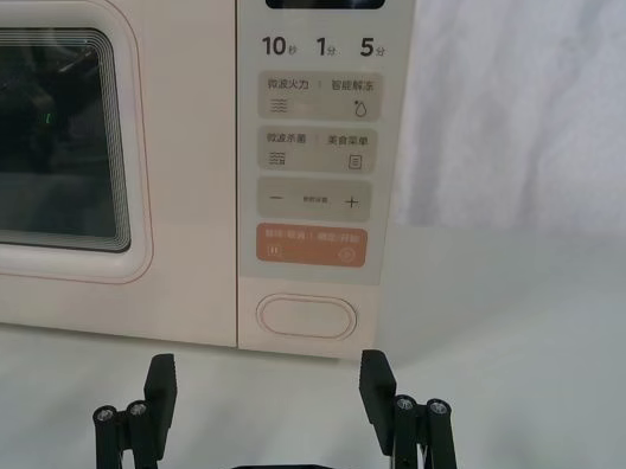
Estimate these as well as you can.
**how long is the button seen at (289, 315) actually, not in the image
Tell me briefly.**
Roughly 5.6 centimeters.

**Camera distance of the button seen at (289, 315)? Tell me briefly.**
Around 27.1 centimeters.

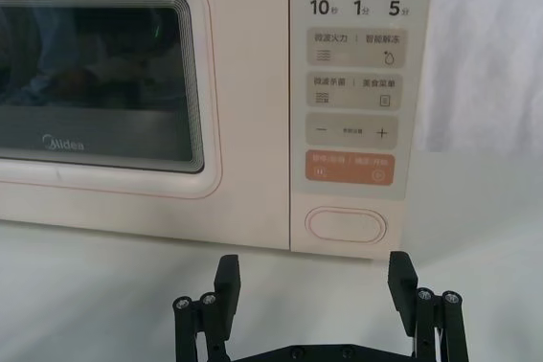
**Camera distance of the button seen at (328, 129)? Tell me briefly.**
Around 24.4 centimeters.

